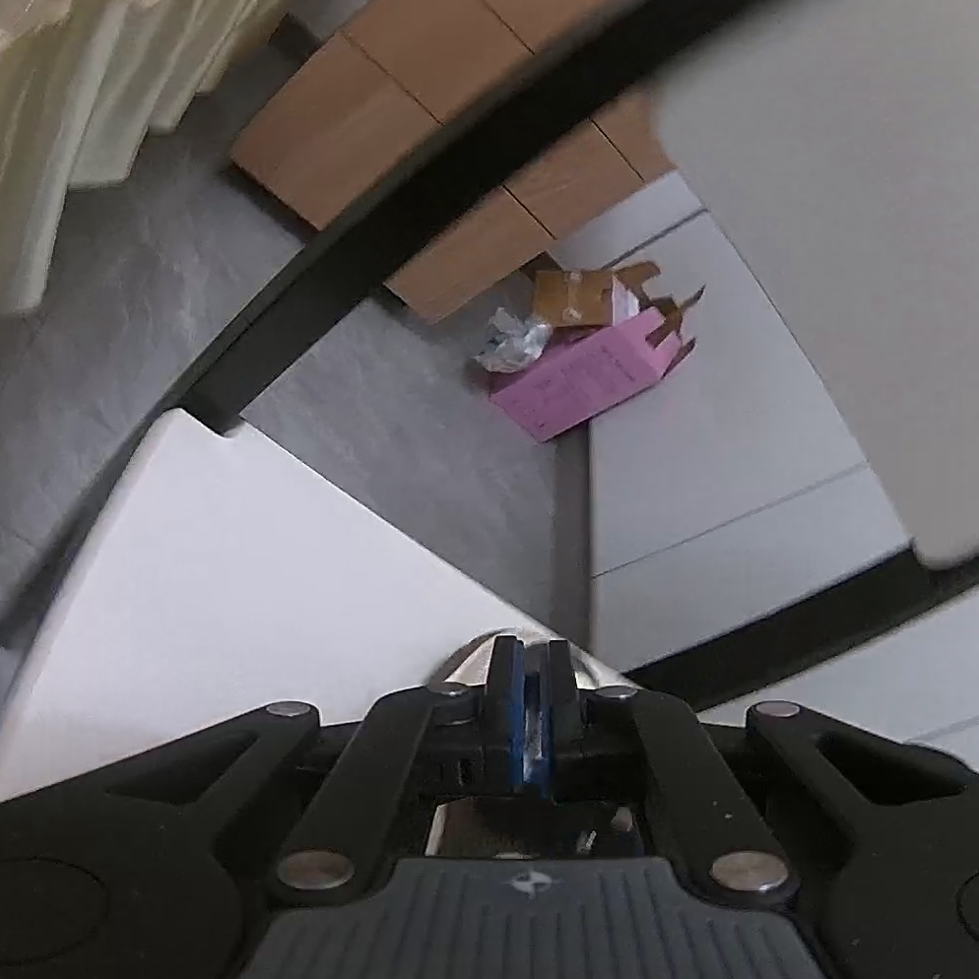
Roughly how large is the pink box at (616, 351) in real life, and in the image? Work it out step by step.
Actual size ~ 32.2 cm
Edge pixels: (505, 411), (679, 319)
Size in pixels = sqrt((679 - 505)**2 + (411 - 319)**2) = 197 px
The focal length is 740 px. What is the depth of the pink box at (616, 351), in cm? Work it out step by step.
Distance = focal length * actual size / size in pixels = 740 * 32.2 / 197 = 121.0 cm
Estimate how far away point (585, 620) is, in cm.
103.9
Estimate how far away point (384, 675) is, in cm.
27.9
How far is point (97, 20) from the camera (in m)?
0.279
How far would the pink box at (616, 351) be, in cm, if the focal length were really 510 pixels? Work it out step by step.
Distance = focal length * actual size / size in pixels = 510 * 32.2 / 197 = 83.4 cm
